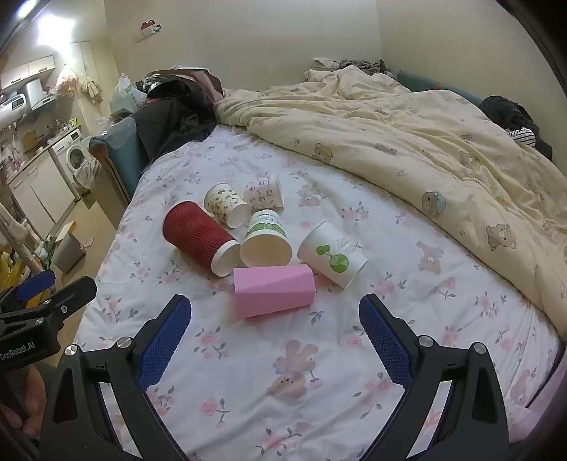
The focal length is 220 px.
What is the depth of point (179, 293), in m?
0.31
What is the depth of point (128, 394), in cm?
4.1
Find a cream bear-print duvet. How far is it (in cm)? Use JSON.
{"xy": [425, 142], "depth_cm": 44.6}
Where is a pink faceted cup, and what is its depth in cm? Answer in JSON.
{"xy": [275, 291], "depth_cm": 24.6}
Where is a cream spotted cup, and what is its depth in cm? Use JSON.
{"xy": [227, 204], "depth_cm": 37.4}
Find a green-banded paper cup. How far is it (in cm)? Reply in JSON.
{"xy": [266, 241], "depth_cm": 29.2}
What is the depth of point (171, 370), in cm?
22.1
